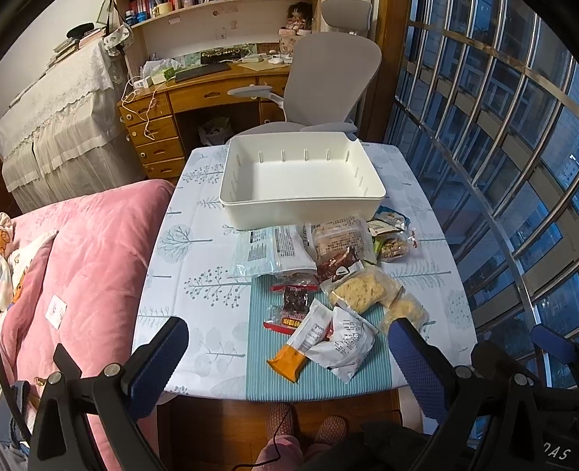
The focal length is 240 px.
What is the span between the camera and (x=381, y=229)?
428mm

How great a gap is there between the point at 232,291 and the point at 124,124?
1446 mm

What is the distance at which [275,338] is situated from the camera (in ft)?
1.17

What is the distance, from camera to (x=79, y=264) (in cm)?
57.0

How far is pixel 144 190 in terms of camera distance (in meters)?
0.74

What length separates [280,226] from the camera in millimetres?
446

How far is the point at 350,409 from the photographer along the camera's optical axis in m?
0.78

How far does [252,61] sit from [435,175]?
1181mm

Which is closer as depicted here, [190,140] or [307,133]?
[307,133]

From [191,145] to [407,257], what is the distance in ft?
4.84

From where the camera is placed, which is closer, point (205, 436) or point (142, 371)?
point (142, 371)

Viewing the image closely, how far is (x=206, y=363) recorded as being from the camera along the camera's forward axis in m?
0.33

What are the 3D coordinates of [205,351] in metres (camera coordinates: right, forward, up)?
(-0.136, 0.337, -0.185)

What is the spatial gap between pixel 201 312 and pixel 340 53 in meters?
1.00

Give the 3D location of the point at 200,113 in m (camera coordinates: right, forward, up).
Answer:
(-0.651, 1.530, 0.916)

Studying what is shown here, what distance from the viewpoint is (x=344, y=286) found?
37.3 cm

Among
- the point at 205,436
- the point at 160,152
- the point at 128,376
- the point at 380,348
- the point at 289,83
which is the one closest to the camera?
the point at 128,376

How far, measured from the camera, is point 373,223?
18.21 inches

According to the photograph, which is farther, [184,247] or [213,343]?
[184,247]

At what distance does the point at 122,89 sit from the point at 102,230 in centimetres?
105.8

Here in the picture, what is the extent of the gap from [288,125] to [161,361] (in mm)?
1196

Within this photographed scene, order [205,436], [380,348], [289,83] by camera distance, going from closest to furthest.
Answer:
[380,348] < [205,436] < [289,83]

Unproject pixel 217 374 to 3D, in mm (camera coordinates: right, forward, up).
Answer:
(-111, 316, -215)
